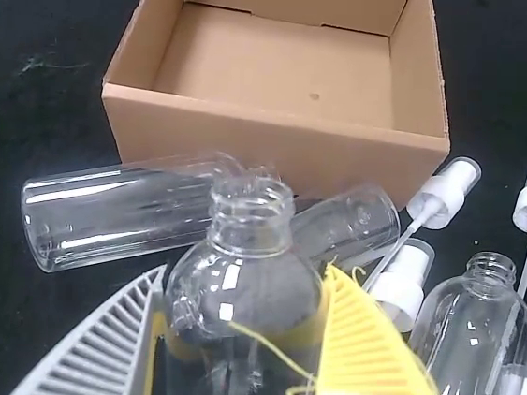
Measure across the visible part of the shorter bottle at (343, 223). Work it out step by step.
Actual size ≈ 3.4 cm
Edges: (333, 196), (359, 265)
Apparent size = sqrt((359 - 333)^2 + (265 - 196)^2) = 74 px
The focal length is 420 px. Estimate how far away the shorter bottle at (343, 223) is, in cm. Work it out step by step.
Depth = focal length * actual size / apparent size = 420 * 3.4 / 74 = 19.3 cm
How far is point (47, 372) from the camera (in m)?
0.09
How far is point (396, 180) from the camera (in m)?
0.21
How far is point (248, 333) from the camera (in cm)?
10.5
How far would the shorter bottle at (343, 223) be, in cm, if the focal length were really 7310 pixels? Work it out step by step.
Depth = focal length * actual size / apparent size = 7310 * 3.4 / 74 = 335.9 cm
